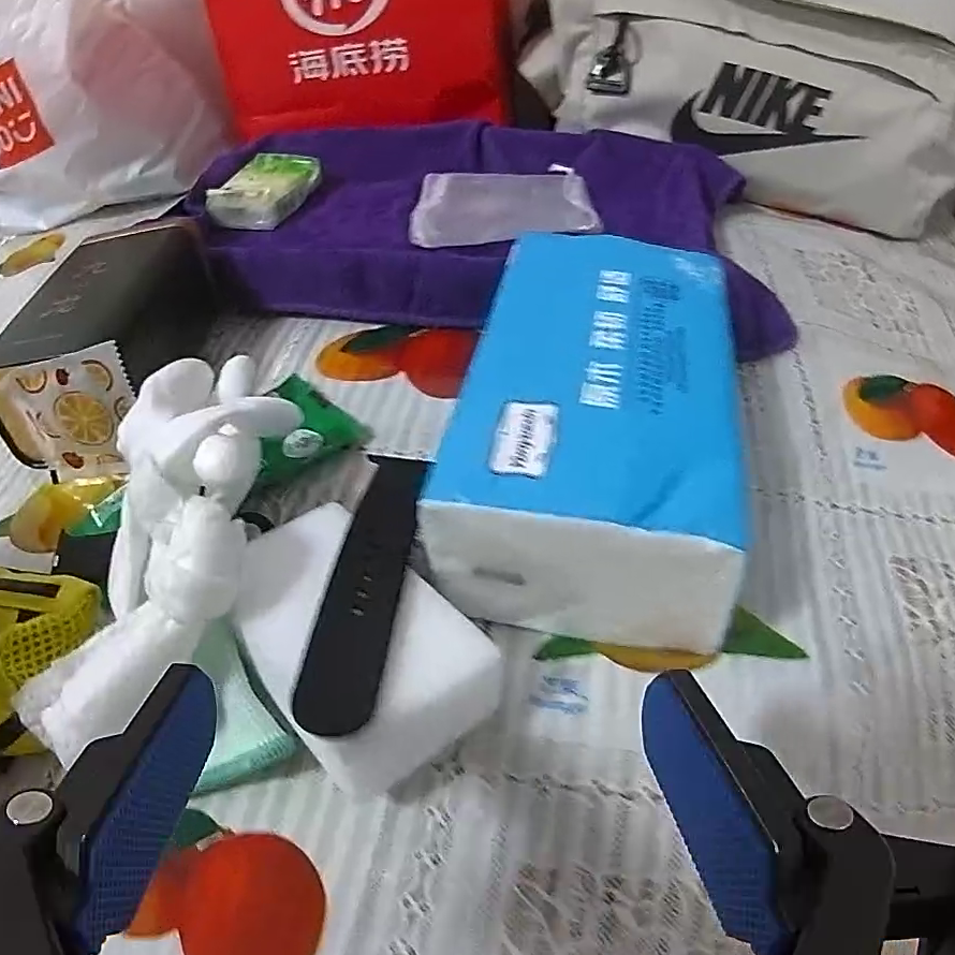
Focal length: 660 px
est. distance the crumpled white cloth at pixel (x=189, y=458) to the black watch strap at pixel (x=363, y=594) (m) ... 0.076
line length the blue tissue pack at pixel (x=599, y=437) to the pouch at pixel (x=31, y=631) (m) ... 0.189
camera depth of the blue tissue pack at pixel (x=599, y=437) (m) ... 0.174
farther from viewpoint the Nike bag at pixel (x=746, y=90) vs the pouch at pixel (x=31, y=631) ... Nike bag
the Nike bag at pixel (x=746, y=90) / the white foam block at pixel (x=405, y=663) distance (m) ... 0.428
